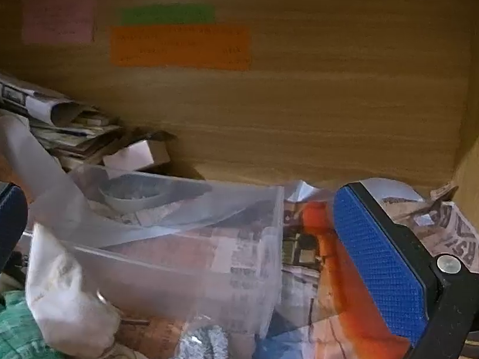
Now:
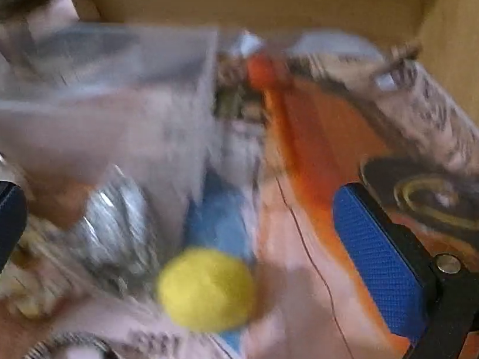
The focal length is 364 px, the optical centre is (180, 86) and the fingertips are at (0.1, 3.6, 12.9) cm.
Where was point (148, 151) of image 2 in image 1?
[219, 292]
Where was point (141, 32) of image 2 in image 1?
[210, 183]
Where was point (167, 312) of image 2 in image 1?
out of view
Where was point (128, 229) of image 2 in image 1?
out of view
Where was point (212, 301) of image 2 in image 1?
out of view
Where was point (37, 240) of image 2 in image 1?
out of view
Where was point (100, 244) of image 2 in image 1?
out of view
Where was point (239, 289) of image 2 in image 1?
out of view
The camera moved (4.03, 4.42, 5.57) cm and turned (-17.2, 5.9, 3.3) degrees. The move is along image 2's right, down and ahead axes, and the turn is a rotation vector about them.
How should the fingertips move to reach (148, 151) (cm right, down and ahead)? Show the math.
Match in image 1: (219, 292)
Lens distortion: too large to triangulate
Estimated depth ≈ 26.4 cm
Right of the camera = (x − centre x) × depth ÷ focal length = (148 − 180) × 26.4 ÷ 364 = -2.3 cm
Down from the camera = (y − centre y) × depth ÷ focal length = (151 − 86) × 26.4 ÷ 364 = 4.7 cm
Offset = (right, down, depth) − fingertips = (-2.3, 4.7, 26.4) − (0.1, 3.6, 12.9) = (-2.4, 1.1, 13.5) cm
Between the fingers? no
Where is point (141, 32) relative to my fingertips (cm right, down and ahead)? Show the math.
Match in image 1: (210, 183)
Lens distortion: too large to triangulate
Estimated depth ≈ 37.3 cm
Right of the camera = (x − centre x) × depth ÷ focal length = (141 − 180) × 37.3 ÷ 364 = -4.0 cm
Down from the camera = (y − centre y) × depth ÷ focal length = (32 − 86) × 37.3 ÷ 364 = -5.5 cm
Offset = (right, down, depth) − fingertips = (-4.0, -5.5, 37.3) − (0.1, 3.6, 12.9) = (-4.1, -9.1, 24.4) cm
Between the fingers? no
